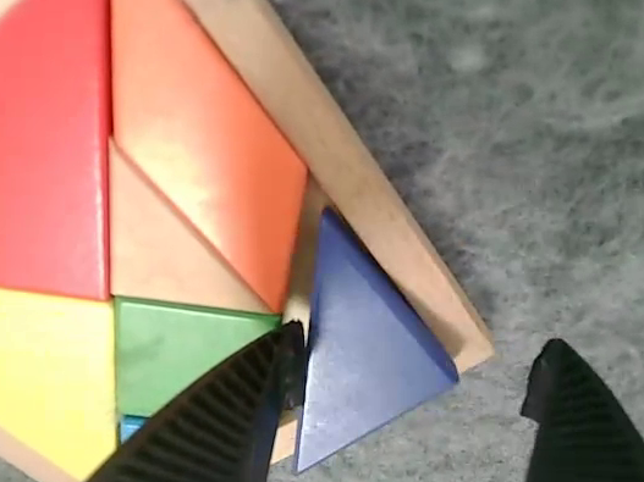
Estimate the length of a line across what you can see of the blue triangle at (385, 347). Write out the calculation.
Physical size ≈ 3.2 cm
Edge pixels: (308, 340), (448, 354)
Size in pixels = √((448 − 308)² + (354 − 340)²) = 141 px
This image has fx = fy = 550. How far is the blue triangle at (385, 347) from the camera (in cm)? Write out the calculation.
Distance = focal length × physical size / size in pixels = 550 × 3.2 / 141 = 12.5 cm
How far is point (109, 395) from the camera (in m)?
0.141
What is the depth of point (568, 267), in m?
0.130
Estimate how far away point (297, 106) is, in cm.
10.1
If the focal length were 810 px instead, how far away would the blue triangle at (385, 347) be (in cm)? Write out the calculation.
Distance = focal length × physical size / size in pixels = 810 × 3.2 / 141 = 18.4 cm
